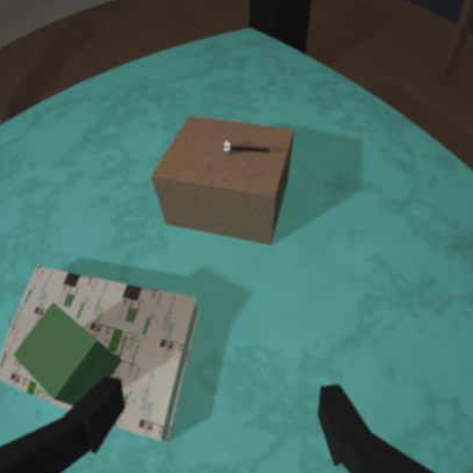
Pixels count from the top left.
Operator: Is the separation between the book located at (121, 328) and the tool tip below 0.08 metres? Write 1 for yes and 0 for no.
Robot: 0
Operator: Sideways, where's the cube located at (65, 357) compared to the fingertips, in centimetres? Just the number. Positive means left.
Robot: 12.1
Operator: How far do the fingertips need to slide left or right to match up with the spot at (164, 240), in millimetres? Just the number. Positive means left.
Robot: 82
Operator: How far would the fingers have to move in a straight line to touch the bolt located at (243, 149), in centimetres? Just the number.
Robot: 24.9
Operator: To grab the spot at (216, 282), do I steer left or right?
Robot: left
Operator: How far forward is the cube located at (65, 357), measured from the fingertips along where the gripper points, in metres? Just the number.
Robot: 0.097
